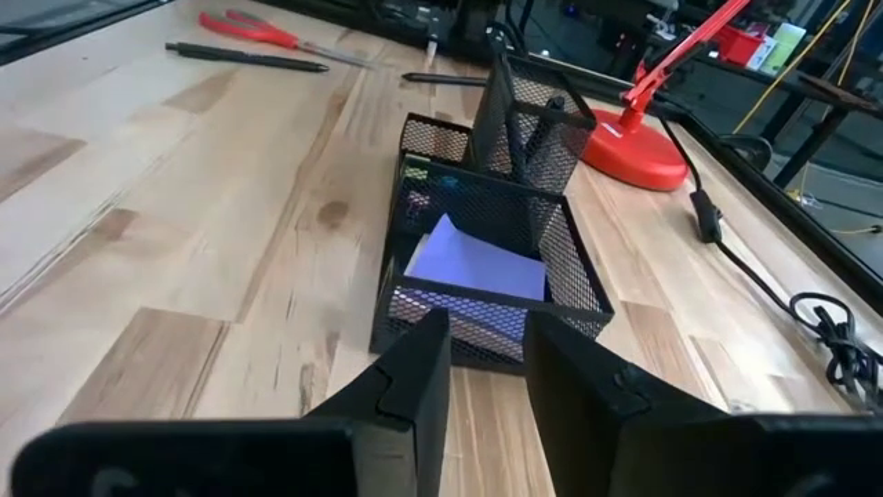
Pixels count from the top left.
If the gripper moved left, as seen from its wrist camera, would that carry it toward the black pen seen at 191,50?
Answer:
yes
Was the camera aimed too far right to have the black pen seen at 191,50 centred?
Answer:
yes
